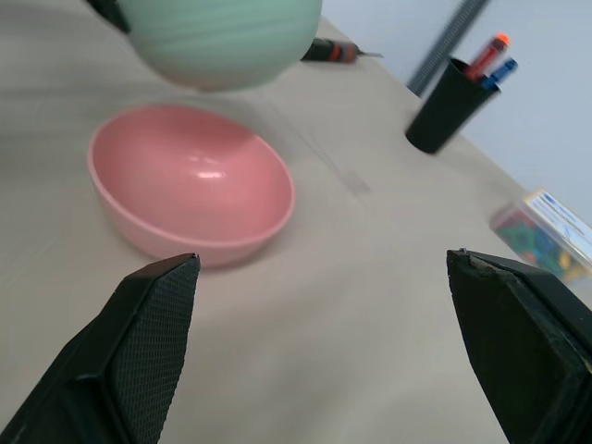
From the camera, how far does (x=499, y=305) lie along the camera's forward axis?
73 millimetres

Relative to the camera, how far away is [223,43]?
8.72 inches

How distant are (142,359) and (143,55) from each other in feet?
0.741

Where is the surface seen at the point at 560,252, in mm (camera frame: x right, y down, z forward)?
(330, 38, 441)

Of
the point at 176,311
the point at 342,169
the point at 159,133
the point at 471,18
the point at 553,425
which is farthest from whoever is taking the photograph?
the point at 471,18

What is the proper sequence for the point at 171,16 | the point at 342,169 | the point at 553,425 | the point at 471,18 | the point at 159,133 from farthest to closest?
the point at 471,18
the point at 342,169
the point at 159,133
the point at 171,16
the point at 553,425

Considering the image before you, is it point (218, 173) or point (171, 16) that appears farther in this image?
point (218, 173)

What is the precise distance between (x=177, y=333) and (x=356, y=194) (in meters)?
0.343

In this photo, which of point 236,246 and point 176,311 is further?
point 236,246

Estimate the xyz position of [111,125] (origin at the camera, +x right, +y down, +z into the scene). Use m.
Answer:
(-0.123, -0.067, 0.248)

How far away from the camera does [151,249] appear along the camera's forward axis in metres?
0.231

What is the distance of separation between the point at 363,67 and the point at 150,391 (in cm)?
73.7

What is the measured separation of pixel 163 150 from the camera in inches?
11.65

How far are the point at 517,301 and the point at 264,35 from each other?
21.5 cm

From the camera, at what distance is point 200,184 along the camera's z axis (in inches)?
12.08

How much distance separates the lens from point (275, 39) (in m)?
0.232

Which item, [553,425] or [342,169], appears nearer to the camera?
[553,425]

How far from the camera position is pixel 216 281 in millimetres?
259

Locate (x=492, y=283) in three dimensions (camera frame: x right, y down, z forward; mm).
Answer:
(43, 13, 76)

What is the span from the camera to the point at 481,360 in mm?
80

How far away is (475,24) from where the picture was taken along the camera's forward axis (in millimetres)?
814

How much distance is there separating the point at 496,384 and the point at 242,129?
0.907 ft

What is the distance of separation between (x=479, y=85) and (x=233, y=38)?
1.248 feet
